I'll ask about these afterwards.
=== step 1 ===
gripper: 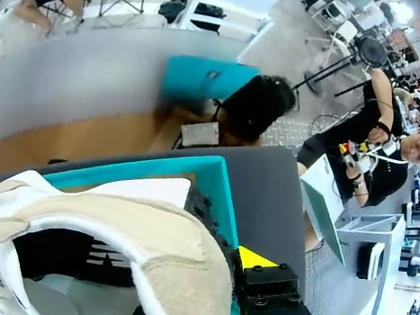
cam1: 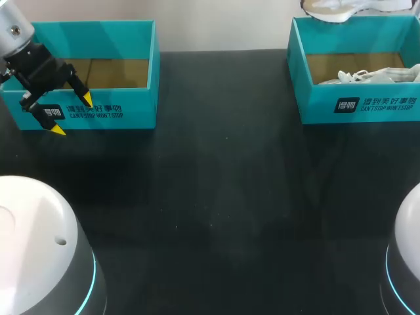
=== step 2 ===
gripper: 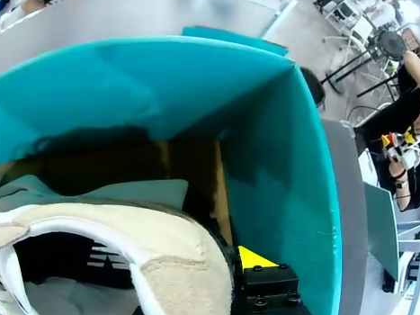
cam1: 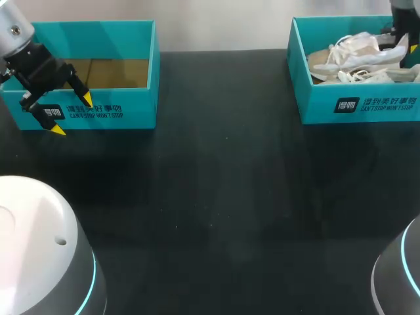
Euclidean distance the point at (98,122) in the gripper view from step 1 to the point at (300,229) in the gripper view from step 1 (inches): 46
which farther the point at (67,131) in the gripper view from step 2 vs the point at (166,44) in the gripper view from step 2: point at (67,131) in the gripper view from step 2
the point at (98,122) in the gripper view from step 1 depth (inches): 40
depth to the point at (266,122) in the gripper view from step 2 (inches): 5
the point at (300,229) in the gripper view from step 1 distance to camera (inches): 20
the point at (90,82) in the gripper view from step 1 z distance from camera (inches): 26
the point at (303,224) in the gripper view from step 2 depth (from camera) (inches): 4
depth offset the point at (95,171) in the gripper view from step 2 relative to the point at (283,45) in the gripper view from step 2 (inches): -57
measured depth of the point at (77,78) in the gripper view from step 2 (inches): 3
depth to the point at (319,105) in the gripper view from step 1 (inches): 77
